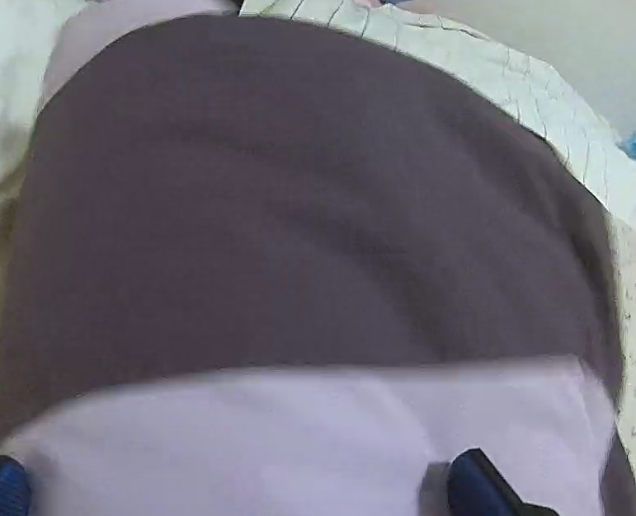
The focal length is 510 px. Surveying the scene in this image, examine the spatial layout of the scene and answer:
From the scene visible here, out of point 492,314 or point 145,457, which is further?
point 492,314

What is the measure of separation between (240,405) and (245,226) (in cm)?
4.7

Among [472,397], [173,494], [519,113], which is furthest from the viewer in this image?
[519,113]

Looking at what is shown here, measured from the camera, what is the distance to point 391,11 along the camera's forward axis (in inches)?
32.74

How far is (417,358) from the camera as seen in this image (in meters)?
0.128

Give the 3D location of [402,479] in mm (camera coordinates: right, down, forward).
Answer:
(22, 51, 111)

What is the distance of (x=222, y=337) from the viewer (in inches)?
4.67

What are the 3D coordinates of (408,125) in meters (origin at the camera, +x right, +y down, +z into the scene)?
(0.030, -0.043, 0.158)

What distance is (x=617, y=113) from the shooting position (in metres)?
1.002

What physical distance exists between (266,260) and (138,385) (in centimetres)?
4.5

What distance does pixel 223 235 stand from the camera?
12.9 centimetres

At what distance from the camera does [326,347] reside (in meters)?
0.123

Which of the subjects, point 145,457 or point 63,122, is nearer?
point 145,457

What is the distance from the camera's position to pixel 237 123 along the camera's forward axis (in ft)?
0.460

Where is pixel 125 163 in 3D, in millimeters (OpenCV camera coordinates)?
(-53, -28, 134)

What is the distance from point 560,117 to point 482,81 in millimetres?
156

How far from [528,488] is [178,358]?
9.5 cm

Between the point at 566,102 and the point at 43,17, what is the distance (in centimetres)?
86.8

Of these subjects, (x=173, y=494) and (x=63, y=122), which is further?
(x=63, y=122)

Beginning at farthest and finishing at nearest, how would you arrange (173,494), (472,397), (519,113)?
(519,113)
(472,397)
(173,494)

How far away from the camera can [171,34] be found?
16.1 centimetres

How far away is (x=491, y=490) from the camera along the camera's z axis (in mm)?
93

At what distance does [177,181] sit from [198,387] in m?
0.056
